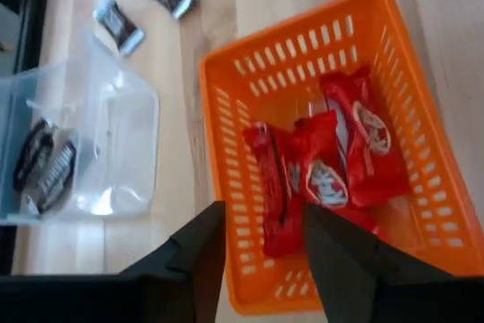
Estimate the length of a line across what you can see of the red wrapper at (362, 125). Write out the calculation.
Real span ≈ 8.0 cm
Edge pixels: (349, 75), (383, 203)
Span in the image = √((383 − 349)² + (203 − 75)²) = 132 px
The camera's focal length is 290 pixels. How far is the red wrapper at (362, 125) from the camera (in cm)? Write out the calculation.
Distance = focal length × real span ÷ span in the image = 290 × 8.0 ÷ 132 = 17.6 cm
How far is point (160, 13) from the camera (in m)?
0.293
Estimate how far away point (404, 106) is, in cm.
15.2
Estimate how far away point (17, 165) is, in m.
0.302
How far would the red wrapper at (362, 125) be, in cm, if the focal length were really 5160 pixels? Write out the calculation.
Distance = focal length × real span ÷ span in the image = 5160 × 8.0 ÷ 132 = 312.7 cm
